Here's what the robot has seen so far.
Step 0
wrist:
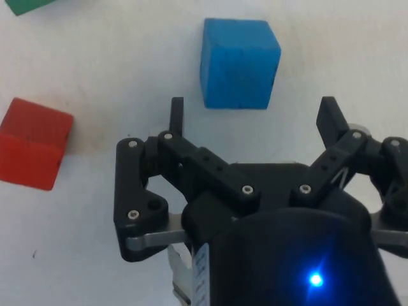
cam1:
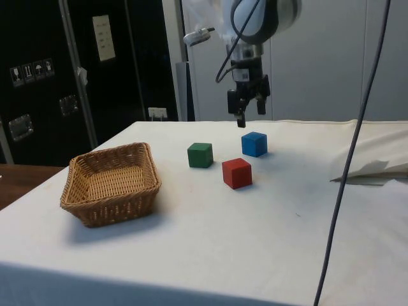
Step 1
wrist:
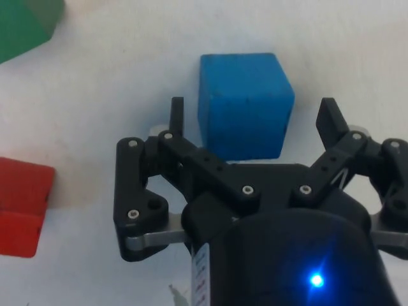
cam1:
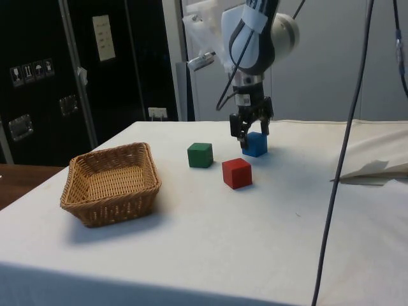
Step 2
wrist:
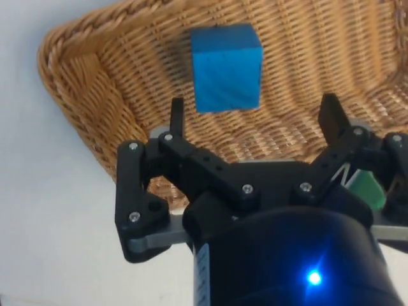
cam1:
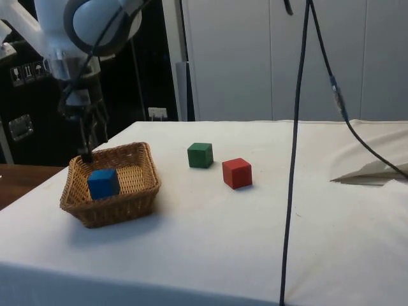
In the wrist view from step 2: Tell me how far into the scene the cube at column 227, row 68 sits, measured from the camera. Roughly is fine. The camera is 278 mm from the cube at column 227, row 68.
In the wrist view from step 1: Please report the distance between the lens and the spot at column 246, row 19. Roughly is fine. Somewhere near 237 mm.
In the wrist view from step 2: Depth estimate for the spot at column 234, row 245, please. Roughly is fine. 116 mm or so.
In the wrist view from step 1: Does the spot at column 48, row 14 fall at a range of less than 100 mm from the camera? No.
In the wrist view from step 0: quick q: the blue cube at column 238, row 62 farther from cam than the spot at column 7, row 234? No.
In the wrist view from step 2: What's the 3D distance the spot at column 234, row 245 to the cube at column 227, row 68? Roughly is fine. About 186 mm, straight-line.
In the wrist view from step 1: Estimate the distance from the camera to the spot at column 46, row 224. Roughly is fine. It's roughly 334 mm from the lens.
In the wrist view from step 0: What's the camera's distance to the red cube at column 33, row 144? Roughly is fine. Its depth is about 296 mm.
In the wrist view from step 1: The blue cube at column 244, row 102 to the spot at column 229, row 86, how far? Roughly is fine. My estimate is 13 mm.
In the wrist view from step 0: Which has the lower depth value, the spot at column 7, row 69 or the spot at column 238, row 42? The spot at column 238, row 42 is closer.
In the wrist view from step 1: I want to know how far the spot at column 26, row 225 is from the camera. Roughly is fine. Close to 260 mm.
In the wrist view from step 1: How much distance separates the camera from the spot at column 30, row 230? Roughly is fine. Around 264 mm.
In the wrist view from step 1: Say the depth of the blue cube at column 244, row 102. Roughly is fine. Around 214 mm.
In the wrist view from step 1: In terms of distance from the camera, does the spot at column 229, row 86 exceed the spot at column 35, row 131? No.
